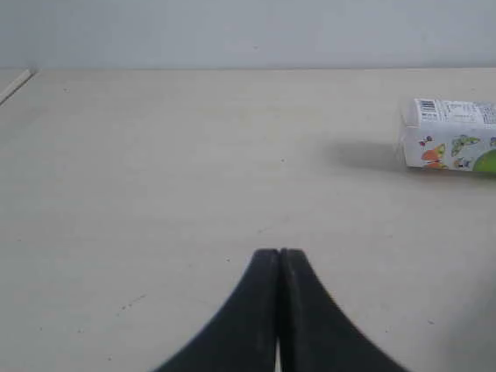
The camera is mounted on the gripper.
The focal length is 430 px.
The gap between the jaw tips and the squarish bottle at 470,136 is about 34.2 cm.
